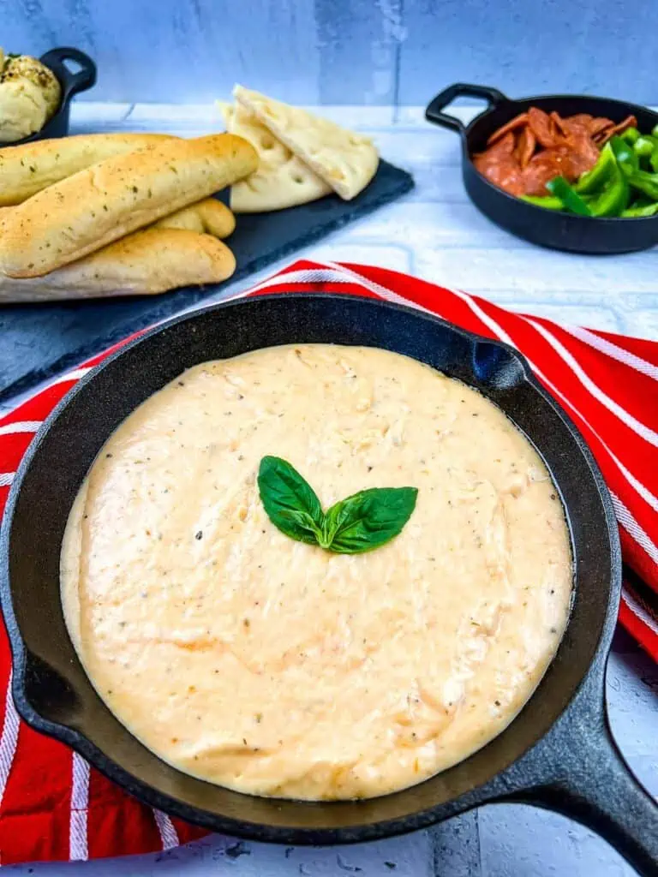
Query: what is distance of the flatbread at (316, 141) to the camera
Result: 77.6 cm
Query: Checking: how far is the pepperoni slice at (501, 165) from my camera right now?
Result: 77.3 cm
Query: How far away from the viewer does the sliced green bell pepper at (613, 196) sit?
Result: 74.1 cm
